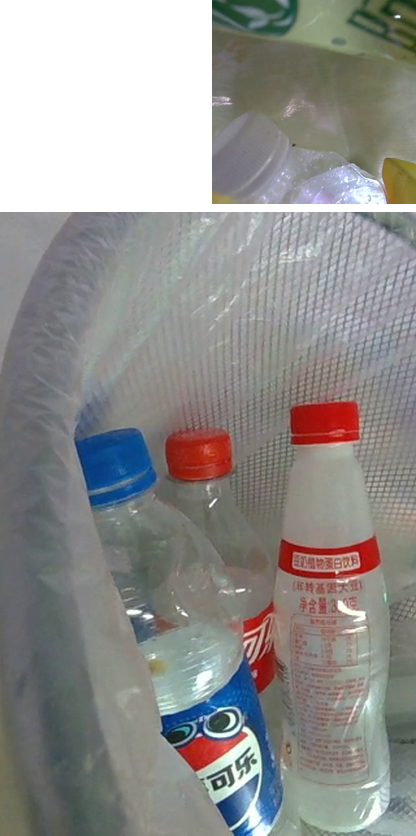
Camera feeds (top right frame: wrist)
(1) which direction should the robot hand go, and how much, to face the crumpled white-capped bottle at pixel (240, 159) straight on
I need it in centimetres. Positive means right and down.
Solution: (-3.7, -1.3)
(2) Give me the depth of the crumpled white-capped bottle at pixel (240, 159). I need it in centimetres.
Solution: 8.0
